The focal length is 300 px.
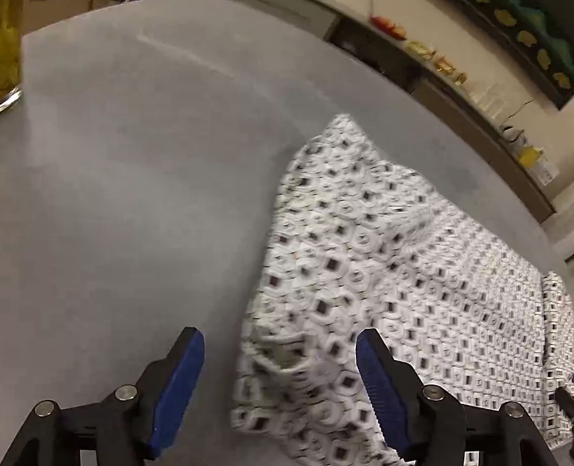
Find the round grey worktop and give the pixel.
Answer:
(89, 217)

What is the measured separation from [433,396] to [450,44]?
6.667 ft

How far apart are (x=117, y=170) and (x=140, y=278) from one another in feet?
0.278

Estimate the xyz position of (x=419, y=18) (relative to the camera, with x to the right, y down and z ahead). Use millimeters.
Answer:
(806, -1315, 1338)

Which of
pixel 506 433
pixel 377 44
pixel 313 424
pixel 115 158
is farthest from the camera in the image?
pixel 377 44

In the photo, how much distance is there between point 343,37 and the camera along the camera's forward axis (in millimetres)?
1412

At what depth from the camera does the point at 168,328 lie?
0.461ft

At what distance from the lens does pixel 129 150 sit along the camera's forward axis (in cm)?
19.4

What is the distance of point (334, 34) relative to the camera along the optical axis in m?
1.408

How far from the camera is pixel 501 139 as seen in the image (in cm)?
140.0

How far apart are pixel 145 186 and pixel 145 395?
0.481ft

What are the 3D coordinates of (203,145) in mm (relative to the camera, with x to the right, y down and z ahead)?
(-66, -71, 226)

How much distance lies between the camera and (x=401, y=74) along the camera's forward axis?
1.437 metres

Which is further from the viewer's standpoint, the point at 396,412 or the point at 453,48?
the point at 453,48

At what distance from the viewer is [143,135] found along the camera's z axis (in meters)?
0.208

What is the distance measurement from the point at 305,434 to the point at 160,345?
3.40 inches

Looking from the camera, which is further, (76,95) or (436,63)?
(436,63)

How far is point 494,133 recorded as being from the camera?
1.394 metres
